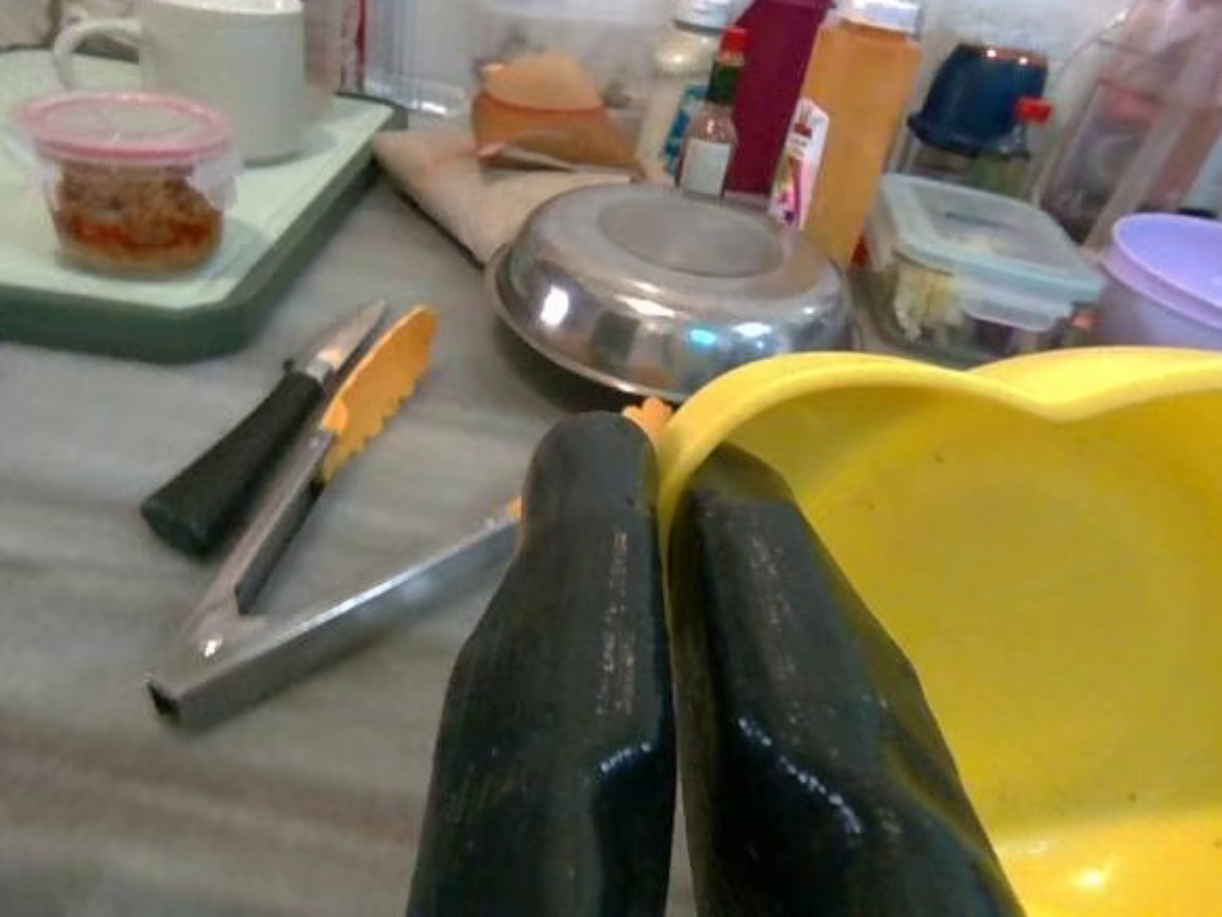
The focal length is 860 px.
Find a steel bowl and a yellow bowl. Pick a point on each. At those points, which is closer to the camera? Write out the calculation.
Steel bowl: at (646, 287), depth ≈ 34.2 cm
Yellow bowl: at (1044, 518), depth ≈ 13.3 cm
Depths: 13.3 < 34.2
Answer: yellow bowl
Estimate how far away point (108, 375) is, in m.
0.322
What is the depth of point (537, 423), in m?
0.338
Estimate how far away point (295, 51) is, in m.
0.464
